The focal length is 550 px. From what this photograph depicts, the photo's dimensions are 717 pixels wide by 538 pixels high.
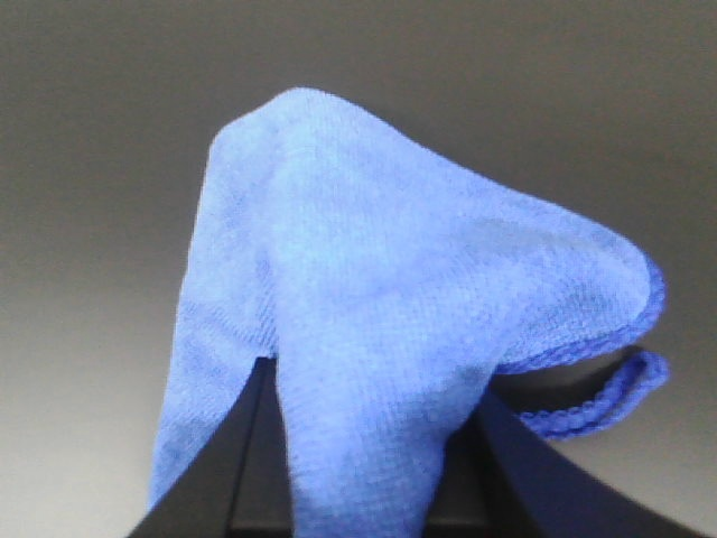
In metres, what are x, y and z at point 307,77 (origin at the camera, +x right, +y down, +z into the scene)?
(-0.013, -0.045, 0.146)

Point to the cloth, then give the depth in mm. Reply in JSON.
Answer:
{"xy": [381, 337], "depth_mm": 104}

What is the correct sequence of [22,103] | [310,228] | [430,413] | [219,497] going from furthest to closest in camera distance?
[22,103]
[310,228]
[430,413]
[219,497]

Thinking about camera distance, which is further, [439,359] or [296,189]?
[296,189]

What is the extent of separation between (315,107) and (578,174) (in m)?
0.07

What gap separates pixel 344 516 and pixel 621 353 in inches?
3.14

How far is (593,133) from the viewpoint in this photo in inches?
5.58

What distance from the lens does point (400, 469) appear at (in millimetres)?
87

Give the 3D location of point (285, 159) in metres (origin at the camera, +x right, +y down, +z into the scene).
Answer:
(-0.018, -0.022, 0.135)

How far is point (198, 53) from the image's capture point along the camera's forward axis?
14.7 cm

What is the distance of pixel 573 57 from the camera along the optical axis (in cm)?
14.7

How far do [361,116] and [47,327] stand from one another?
9.2 cm

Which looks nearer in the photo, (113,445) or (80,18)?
(113,445)

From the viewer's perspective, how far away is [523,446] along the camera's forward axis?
8.3 centimetres

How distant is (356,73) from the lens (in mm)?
146

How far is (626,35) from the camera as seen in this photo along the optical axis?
0.15 metres

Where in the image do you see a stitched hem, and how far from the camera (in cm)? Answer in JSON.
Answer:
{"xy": [605, 392], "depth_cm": 12.6}

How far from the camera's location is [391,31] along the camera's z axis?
14.8 cm

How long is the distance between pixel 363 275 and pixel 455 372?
2.9 cm
